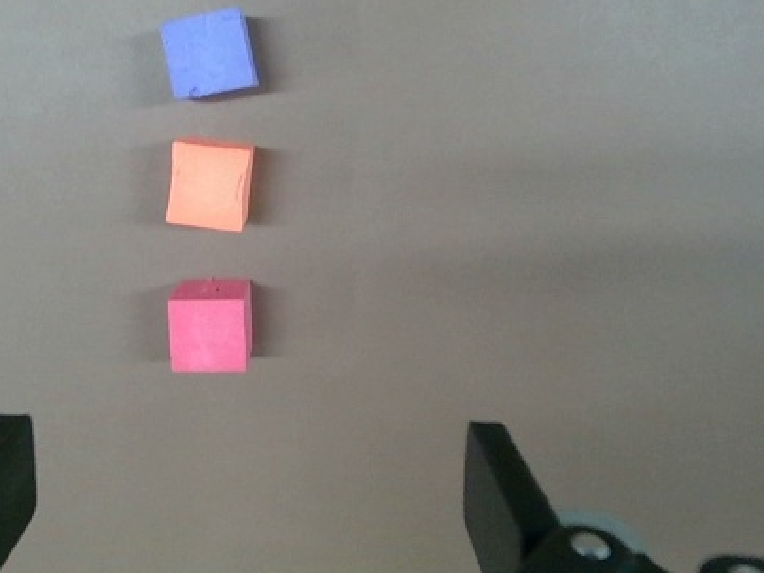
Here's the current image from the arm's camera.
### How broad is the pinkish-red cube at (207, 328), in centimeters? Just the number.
6.5

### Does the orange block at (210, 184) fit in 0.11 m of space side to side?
yes

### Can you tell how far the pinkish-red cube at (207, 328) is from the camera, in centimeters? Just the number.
57.4

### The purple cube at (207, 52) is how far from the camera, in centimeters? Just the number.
54.6

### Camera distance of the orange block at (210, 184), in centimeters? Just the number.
56.1

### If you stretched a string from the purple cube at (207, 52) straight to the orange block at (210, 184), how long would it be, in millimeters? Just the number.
100

